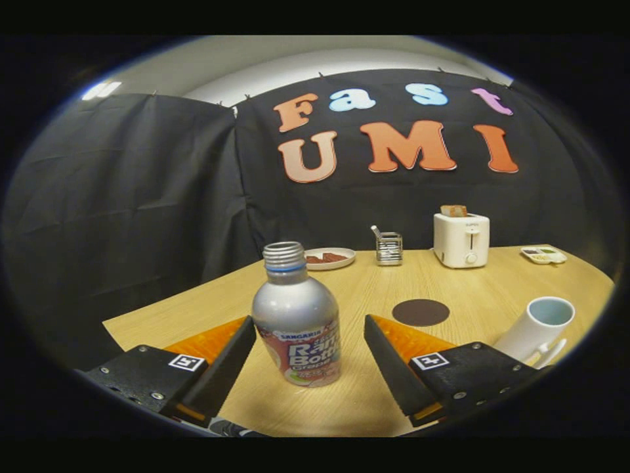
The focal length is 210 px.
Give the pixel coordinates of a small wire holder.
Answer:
(388, 248)

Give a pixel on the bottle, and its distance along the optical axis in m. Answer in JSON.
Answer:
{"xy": [296, 318], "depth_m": 0.143}

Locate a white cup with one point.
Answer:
(538,326)

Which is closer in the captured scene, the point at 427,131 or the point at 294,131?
the point at 427,131

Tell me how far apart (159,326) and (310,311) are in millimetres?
388

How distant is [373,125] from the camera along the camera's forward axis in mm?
851

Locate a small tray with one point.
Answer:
[543, 255]

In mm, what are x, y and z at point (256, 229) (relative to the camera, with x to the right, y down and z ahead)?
(-352, -50, 1276)

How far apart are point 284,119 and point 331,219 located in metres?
0.717

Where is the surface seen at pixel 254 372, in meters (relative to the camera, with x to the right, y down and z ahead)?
(-0.072, 0.189, 0.203)

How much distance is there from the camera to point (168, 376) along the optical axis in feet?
0.173

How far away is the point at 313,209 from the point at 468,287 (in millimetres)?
866

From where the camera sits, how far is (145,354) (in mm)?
62

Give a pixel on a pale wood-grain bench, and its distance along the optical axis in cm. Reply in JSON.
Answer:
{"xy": [469, 289], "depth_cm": 36.3}

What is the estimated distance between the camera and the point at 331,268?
657 millimetres

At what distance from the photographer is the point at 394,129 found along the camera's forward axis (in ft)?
2.658

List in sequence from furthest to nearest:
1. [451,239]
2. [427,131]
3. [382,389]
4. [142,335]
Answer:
[427,131] > [451,239] > [142,335] > [382,389]

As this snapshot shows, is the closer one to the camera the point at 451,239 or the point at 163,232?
the point at 451,239

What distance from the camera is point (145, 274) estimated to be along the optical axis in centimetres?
78.4

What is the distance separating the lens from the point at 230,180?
3.963 feet

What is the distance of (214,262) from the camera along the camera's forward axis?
112.2 centimetres

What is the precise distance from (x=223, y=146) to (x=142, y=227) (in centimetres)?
74.3

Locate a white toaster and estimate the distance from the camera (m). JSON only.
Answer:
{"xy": [461, 240], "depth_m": 0.476}
